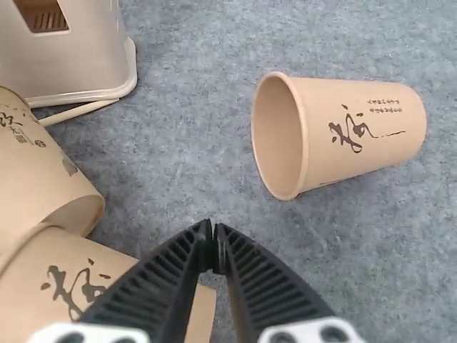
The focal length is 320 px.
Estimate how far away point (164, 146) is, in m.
0.222
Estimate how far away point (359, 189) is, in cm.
21.3
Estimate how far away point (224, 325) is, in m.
0.177
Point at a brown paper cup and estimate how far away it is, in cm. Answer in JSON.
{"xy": [323, 132], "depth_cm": 15.3}
